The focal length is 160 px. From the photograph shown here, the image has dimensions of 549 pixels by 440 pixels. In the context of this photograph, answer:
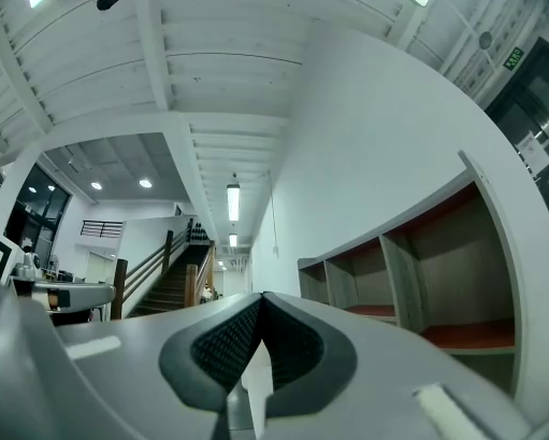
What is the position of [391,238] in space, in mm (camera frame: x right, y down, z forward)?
(310, 49, 381)

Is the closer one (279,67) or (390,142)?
(390,142)

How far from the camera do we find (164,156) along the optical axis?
4.82 metres

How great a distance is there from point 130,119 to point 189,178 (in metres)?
1.11

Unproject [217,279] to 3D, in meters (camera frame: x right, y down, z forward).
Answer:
(-2.568, 2.709, 6.888)

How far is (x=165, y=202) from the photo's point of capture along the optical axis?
6262mm

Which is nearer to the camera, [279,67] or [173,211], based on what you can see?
[279,67]

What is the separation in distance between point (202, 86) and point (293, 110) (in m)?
0.92

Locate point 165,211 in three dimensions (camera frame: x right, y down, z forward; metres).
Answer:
(-4.661, -0.358, 6.131)

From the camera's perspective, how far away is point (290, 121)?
4.790ft

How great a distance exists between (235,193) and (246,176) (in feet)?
1.30

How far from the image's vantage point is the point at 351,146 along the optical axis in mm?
663

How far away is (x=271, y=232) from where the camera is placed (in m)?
2.29

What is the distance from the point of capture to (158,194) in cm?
602.6

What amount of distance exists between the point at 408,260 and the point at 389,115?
18.79 inches

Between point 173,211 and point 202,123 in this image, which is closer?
point 202,123

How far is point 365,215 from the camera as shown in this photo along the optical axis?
603mm

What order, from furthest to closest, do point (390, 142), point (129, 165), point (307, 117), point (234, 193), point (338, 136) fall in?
point (129, 165) > point (234, 193) > point (307, 117) > point (338, 136) > point (390, 142)

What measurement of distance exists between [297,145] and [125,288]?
364.8 cm

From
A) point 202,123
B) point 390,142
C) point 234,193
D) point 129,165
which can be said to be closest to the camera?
point 390,142

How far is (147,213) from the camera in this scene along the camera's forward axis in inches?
228.16

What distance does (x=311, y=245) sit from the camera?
1.08 m

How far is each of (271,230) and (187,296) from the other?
1.68 metres
